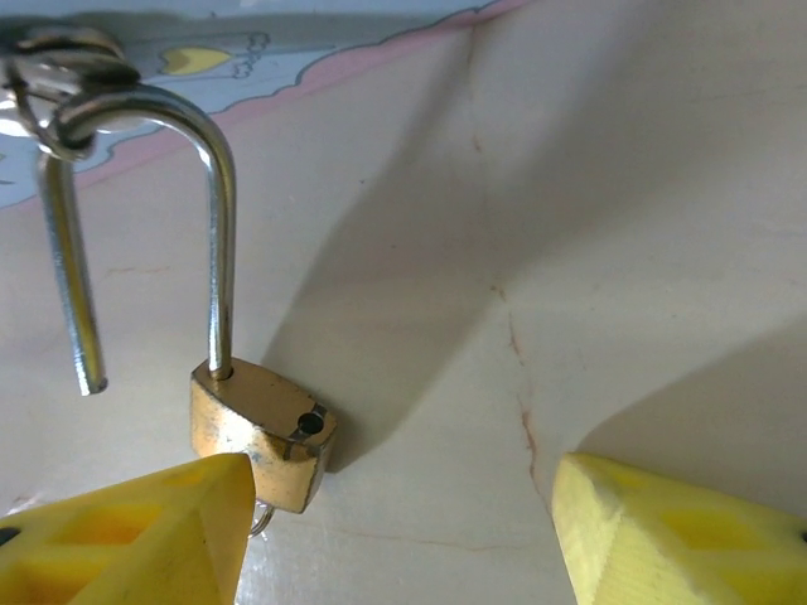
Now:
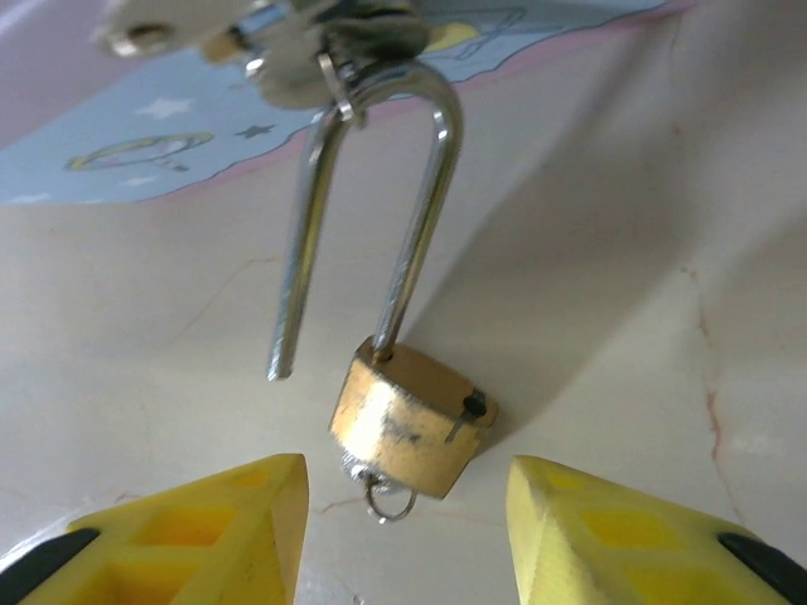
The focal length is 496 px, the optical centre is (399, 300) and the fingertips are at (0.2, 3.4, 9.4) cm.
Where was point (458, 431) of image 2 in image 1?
[291, 449]
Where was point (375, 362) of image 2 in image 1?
[213, 381]
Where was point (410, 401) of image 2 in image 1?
[242, 421]
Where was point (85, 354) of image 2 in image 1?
out of view
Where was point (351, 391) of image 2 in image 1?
[196, 410]
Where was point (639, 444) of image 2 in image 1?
[467, 460]
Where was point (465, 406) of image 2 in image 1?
[300, 424]
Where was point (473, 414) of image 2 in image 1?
[305, 432]
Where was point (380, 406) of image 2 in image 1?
[220, 426]
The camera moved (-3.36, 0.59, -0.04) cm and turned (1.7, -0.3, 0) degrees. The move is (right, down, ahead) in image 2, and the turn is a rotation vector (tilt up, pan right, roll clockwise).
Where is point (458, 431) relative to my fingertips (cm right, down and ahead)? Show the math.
Match in image 1: (291, 449)
Lens distortion: small
With the camera's turn undone = (291, 449) rotated by (-1.7, 0.3, 0) degrees = (293, 465)
Disparity in x = 293 - 458 = -165 px
Pixels from centre = 293 - 399 = -106 px
Depth = (focal length * move right - pixels from centre * move ahead) / disparity = (496 * (-3.36) - (-106) * (-0.04)) / (-165) = (-1666.56 - 4.24) / (-165) = -1670.8 / (-165) = 10.1 cm
Right of the camera = (x - centre x) * depth / focal length = (458 - 399) * 10.1 / 496 = 1.2 cm
Down from the camera = (y - centre y) * depth / focal length = (431 - 300) * 10.1 / 496 = 2.7 cm
Offset = (right, down, depth) - fingertips = (1.2, 2.7, 10.1) - (0.2, 3.4, 9.4) = (1.0, -0.7, 0.7) cm
Between the fingers? maybe
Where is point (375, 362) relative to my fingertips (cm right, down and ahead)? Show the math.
Match in image 1: (213, 381)
Lens distortion: small
With the camera's turn undone = (213, 381) rotated by (-1.7, 0.3, 0) degrees = (215, 396)
Disparity in x = 215 - 375 = -160 px
Pixels from centre = 215 - 399 = -184 px
Depth = (focal length * move right - pixels from centre * move ahead) / disparity = (496 * (-3.36) - (-184) * (-0.04)) / (-160) = (-1666.56 - 7.36) / (-160) = -1673.92 / (-160) = 10.5 cm
Right of the camera = (x - centre x) * depth / focal length = (375 - 399) * 10.5 / 496 = -0.5 cm
Down from the camera = (y - centre y) * depth / focal length = (362 - 300) * 10.5 / 496 = 1.3 cm
Offset = (right, down, depth) - fingertips = (-0.5, 1.3, 10.5) - (0.2, 3.4, 9.4) = (-0.7, -2.1, 1.1) cm
Between the fingers? no
